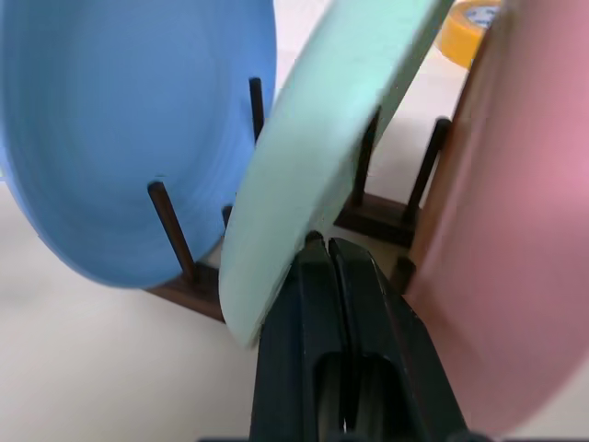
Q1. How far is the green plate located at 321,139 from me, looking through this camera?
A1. 7.3 centimeters

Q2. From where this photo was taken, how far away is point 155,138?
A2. 19.4 centimeters

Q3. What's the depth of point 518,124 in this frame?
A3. 8.3 centimeters

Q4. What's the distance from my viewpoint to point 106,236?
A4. 16.6 centimeters

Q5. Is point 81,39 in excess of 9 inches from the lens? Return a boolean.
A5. false

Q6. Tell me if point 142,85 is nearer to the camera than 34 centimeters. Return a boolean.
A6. true

